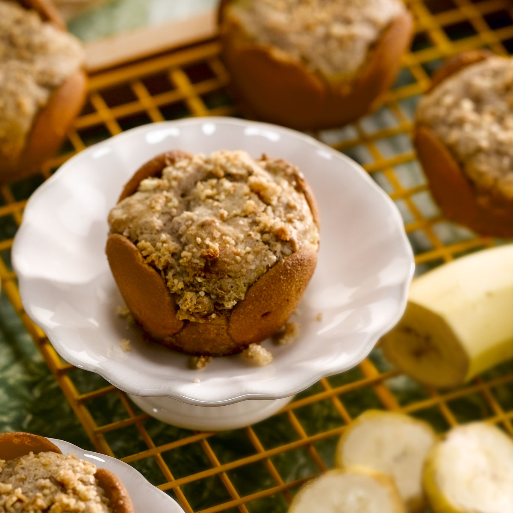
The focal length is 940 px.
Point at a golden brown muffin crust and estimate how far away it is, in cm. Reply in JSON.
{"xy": [303, 86], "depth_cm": 37.1}
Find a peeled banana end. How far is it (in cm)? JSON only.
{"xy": [426, 348], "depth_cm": 34.7}
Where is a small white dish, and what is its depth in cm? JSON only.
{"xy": [157, 370], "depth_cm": 29.4}
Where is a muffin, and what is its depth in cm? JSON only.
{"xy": [213, 249], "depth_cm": 29.0}
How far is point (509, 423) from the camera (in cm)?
34.8
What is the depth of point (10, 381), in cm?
34.0
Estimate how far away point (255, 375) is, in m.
0.295
